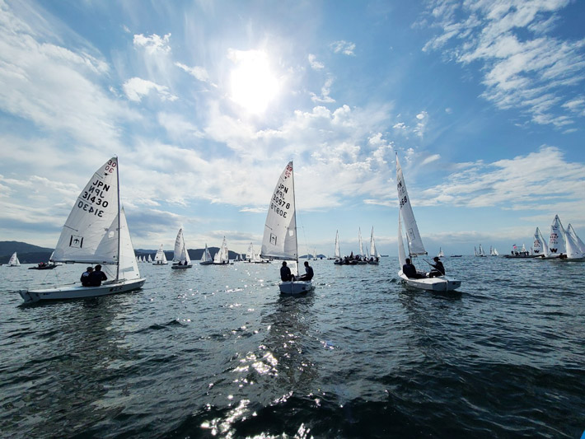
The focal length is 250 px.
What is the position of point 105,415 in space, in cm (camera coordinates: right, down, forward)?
(-366, 383, 491)

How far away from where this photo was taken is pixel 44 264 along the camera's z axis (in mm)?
70250

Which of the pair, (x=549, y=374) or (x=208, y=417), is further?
(x=549, y=374)

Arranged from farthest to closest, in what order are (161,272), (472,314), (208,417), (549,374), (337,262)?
(337,262)
(161,272)
(472,314)
(549,374)
(208,417)

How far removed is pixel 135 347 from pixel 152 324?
3.07 metres

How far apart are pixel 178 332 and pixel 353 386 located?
7851 mm

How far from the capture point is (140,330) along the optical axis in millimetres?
10781

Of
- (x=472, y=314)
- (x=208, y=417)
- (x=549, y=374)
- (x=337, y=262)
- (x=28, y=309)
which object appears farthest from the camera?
(x=337, y=262)

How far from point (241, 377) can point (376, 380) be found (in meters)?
3.32

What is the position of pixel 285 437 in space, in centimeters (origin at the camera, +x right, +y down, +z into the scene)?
(-11, 358, 412)

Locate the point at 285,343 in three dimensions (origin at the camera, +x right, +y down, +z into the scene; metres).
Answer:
(-0.24, 4.33, 8.73)

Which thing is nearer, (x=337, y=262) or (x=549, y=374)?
(x=549, y=374)

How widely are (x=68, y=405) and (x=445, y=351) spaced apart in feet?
31.9

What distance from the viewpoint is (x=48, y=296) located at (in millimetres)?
16797

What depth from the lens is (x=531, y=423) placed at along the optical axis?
171 inches

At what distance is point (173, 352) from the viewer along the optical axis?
8.16 metres

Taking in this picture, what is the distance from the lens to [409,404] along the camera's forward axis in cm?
498

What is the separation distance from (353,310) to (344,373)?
7674 mm

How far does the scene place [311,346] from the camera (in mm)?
8398

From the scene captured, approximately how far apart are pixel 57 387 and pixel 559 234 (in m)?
81.6

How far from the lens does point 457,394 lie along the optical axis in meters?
5.38

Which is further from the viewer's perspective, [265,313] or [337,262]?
[337,262]

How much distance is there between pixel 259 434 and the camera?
4207mm
